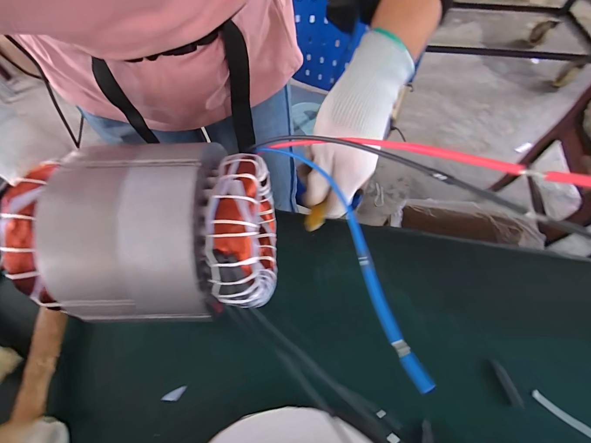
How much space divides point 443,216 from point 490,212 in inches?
5.04

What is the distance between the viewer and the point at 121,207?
17.1cm

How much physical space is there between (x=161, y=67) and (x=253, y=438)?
1.293ft

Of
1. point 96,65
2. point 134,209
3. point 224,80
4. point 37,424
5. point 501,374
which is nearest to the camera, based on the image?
point 134,209

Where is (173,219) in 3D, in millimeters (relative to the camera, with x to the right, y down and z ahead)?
(-79, -2, 171)

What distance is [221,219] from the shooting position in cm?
18.4

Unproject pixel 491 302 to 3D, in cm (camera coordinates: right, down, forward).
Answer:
(28.0, 11.6, 37.8)

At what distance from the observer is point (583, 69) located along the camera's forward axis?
1.40 metres

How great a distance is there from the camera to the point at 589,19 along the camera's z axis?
1592 millimetres

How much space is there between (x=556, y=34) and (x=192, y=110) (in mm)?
2441

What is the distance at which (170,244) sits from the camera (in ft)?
0.56

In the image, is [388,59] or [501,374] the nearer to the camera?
[388,59]

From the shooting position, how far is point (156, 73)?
1.029 ft

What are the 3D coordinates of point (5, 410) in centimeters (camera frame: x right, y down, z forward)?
(-32.0, 20.9, 29.2)

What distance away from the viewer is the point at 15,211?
18.2 centimetres

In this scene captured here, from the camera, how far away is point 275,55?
1.313 ft

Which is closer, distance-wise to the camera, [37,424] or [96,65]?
[37,424]

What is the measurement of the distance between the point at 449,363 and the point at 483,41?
259.8cm

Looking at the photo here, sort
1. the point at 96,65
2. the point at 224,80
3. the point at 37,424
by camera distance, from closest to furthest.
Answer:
the point at 37,424 < the point at 96,65 < the point at 224,80

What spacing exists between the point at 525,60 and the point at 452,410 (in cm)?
238.7

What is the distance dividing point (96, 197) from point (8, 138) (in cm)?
15.4

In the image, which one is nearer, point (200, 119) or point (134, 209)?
point (134, 209)

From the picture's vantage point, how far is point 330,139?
17.6 centimetres
